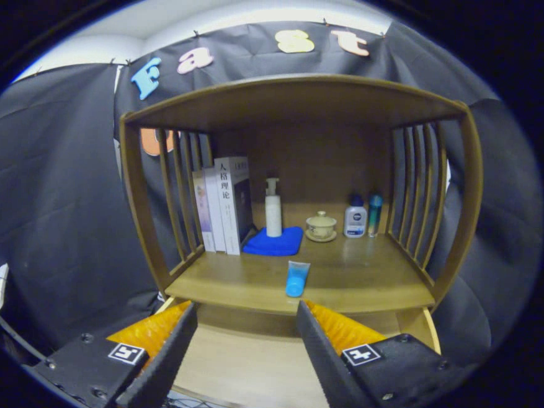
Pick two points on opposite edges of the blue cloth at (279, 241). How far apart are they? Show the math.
Actual size ~ 13.8 cm
Edge pixels: (248, 241), (301, 241)
Size in pixels = 301 - 248 = 53 px
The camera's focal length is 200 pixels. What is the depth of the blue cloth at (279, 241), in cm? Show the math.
Distance = focal length * actual size / size in pixels = 200 * 13.8 / 53 = 52.1 cm
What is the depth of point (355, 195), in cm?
49.6
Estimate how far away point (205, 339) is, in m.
0.355
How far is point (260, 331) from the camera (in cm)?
37.9
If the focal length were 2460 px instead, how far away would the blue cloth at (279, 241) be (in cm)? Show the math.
Distance = focal length * actual size / size in pixels = 2460 * 13.8 / 53 = 640.5 cm
